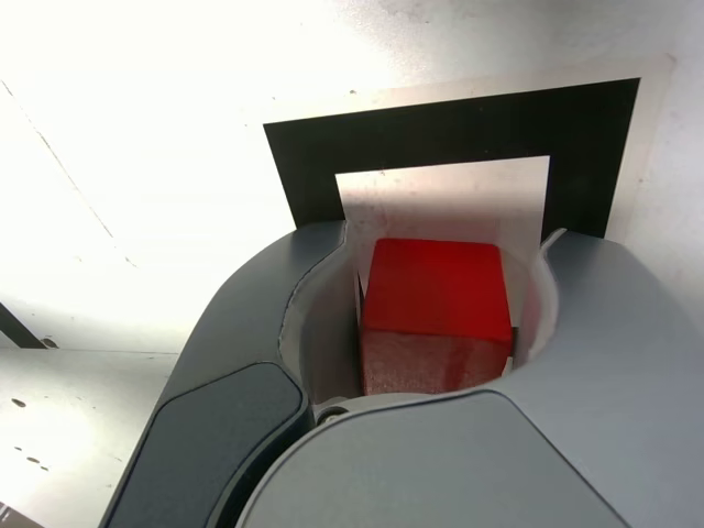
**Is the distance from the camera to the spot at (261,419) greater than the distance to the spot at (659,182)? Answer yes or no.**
No

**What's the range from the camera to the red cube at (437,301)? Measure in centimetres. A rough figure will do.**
Approximately 12 cm

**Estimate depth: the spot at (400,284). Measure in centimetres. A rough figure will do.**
Approximately 13 cm

